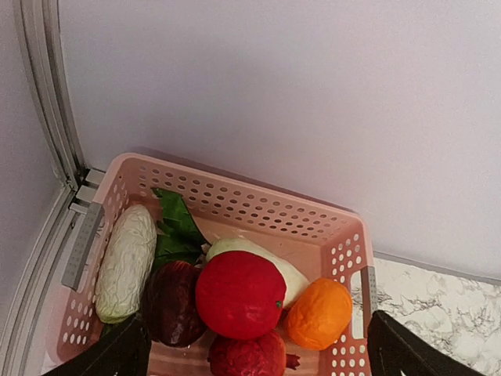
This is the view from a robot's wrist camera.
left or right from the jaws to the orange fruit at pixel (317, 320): right
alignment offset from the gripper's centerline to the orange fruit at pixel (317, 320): right by 5.8 centimetres; down by 11.8 centimetres
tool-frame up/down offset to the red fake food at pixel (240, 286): down by 5.7 centimetres
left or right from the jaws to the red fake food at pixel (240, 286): left
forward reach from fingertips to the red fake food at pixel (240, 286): 8.3 centimetres
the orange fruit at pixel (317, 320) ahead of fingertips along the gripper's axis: 9.4 centimetres
